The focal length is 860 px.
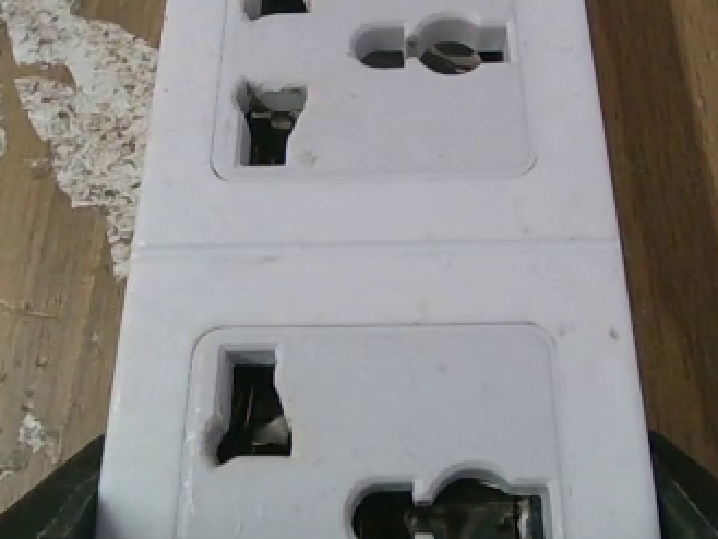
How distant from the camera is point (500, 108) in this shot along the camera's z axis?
0.090 metres

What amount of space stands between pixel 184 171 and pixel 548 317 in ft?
0.131

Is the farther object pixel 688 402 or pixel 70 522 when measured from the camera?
pixel 688 402

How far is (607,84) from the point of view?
0.125 meters

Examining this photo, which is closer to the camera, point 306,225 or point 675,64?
point 306,225

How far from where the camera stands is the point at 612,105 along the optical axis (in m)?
0.123

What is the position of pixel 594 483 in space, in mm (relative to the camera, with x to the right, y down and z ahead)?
(20, 18, 75)

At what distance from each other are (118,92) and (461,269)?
7.4 cm

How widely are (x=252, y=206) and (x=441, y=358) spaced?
2.5cm

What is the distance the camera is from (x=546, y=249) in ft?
0.273

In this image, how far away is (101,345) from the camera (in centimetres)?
11.6

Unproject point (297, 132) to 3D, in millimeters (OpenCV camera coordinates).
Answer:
(-6, -15, 90)

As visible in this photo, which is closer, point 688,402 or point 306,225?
point 306,225

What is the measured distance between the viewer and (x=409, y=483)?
7.6 centimetres

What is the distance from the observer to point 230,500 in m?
0.077

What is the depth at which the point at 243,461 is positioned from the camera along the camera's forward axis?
0.256 ft
